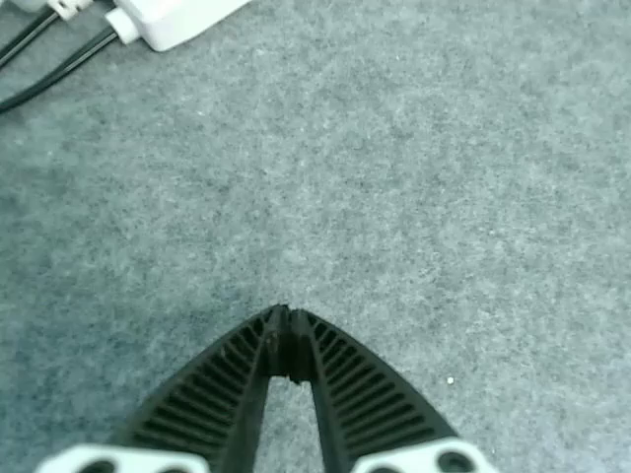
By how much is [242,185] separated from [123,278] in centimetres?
4.7

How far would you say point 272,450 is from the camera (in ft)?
0.42

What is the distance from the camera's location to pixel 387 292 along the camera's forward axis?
14.6cm

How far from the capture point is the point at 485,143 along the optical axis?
6.55 inches

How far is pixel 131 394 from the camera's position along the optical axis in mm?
129

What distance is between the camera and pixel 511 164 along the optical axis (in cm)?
16.5

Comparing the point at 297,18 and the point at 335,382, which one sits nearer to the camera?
the point at 335,382

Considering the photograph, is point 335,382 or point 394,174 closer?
point 335,382

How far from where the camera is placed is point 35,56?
15.4 cm

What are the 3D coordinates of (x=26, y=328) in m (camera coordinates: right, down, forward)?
(-0.088, 0.027, 0.130)

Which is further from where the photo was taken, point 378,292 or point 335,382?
point 378,292

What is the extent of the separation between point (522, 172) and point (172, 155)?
12.5cm

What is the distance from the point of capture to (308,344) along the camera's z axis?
0.11 metres

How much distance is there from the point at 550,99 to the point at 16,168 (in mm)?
194

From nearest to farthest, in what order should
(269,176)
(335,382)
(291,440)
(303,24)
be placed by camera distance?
(335,382), (291,440), (269,176), (303,24)

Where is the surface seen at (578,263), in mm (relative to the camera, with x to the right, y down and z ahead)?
(89, 9, 158)

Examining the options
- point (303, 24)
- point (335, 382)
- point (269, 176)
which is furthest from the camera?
point (303, 24)

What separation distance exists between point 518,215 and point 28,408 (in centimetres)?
16.6

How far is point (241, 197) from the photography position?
14.9 cm

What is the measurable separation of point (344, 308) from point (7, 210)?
0.11 metres

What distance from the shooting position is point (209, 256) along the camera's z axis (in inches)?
5.59

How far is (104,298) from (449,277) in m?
0.11

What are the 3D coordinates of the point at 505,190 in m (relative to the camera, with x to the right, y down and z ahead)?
(0.065, -0.017, 0.162)
